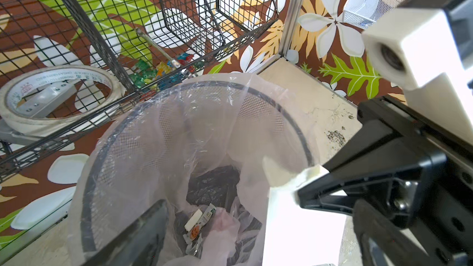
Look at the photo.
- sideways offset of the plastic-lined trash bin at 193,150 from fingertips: 0.12 m to the left
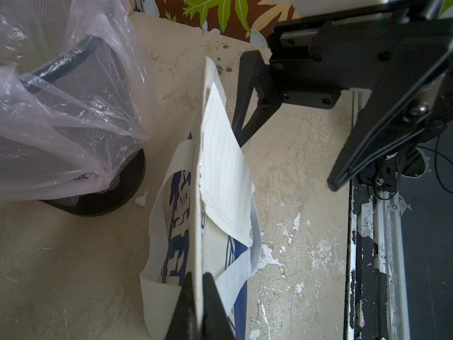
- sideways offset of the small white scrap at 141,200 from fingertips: 0.11 m to the left
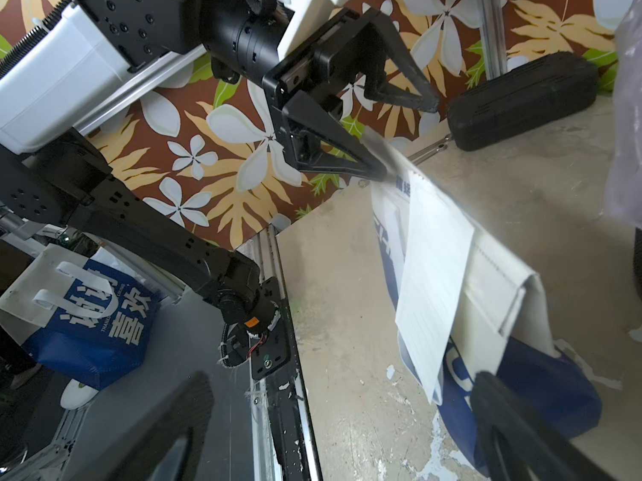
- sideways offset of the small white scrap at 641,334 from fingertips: 0.31 m to the right
